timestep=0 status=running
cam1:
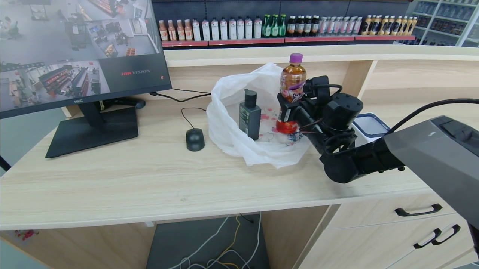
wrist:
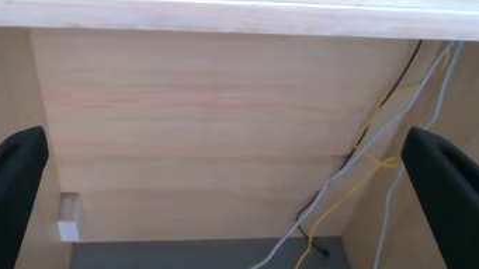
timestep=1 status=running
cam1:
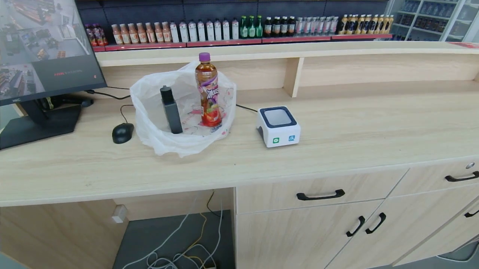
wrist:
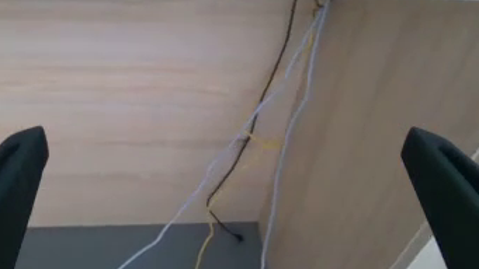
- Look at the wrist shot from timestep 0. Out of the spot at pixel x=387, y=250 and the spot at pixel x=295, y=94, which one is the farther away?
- the spot at pixel x=387, y=250
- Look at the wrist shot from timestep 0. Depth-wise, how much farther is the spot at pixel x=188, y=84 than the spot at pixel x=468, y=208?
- about 726 millimeters
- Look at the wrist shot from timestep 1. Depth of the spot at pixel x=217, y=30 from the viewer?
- about 844 millimeters
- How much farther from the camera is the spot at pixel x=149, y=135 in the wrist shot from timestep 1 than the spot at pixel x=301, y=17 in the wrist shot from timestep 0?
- 740 millimeters
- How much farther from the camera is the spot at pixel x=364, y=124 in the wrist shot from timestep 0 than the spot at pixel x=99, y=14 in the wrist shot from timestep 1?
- 193 millimeters
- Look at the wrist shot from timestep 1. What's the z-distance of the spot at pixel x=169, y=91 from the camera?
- about 920 millimeters
